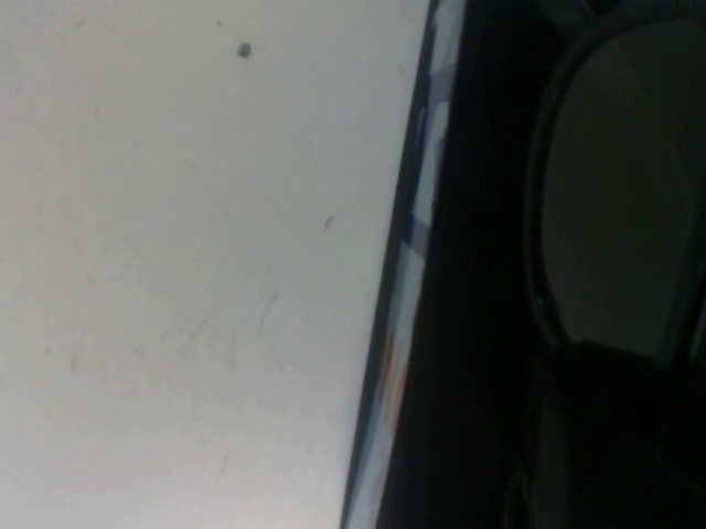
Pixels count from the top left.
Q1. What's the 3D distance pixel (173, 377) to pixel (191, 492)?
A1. 33 mm

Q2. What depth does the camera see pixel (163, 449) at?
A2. 181 mm

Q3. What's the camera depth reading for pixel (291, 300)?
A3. 177 mm

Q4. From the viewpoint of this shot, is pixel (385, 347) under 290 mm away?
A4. yes

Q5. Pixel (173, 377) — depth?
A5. 178 mm

